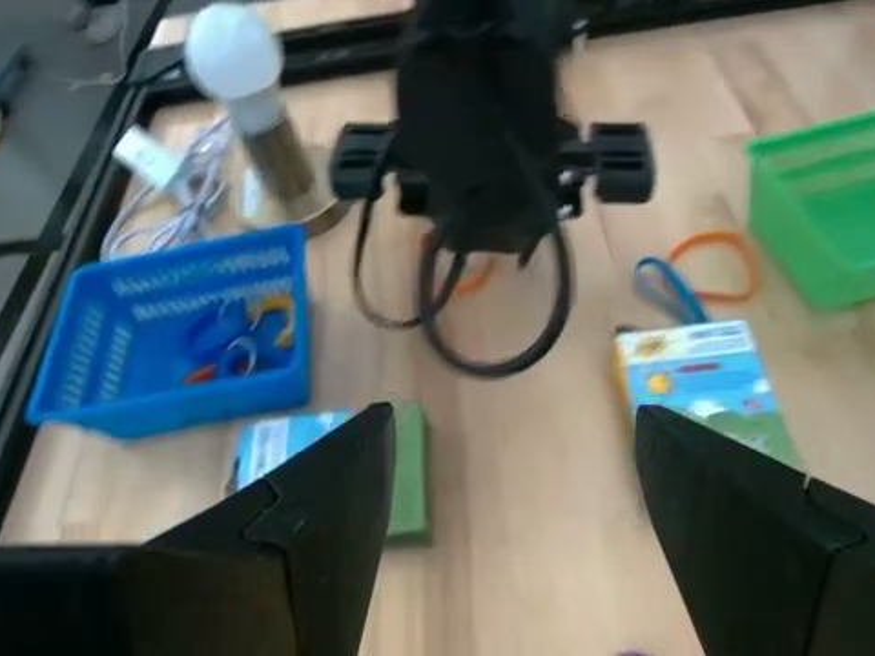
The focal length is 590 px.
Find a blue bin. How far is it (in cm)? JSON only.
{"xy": [123, 338], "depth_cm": 39.7}
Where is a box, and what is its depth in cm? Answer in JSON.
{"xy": [689, 370], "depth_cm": 31.5}
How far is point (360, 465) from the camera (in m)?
0.08
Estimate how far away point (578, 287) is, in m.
0.39
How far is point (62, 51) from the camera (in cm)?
245.4
